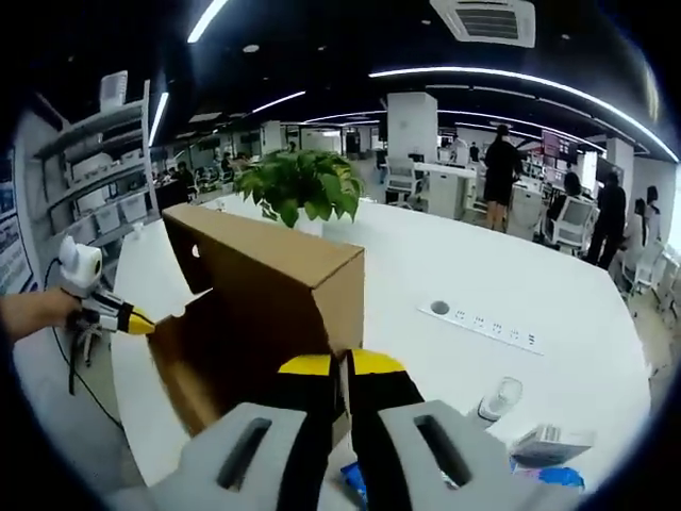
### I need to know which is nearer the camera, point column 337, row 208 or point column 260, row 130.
point column 337, row 208

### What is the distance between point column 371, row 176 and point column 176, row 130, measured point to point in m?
5.68

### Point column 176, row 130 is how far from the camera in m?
4.36

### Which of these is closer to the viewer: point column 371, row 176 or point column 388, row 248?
point column 388, row 248

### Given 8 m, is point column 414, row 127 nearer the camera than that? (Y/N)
Y.

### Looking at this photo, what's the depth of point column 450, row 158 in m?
4.53

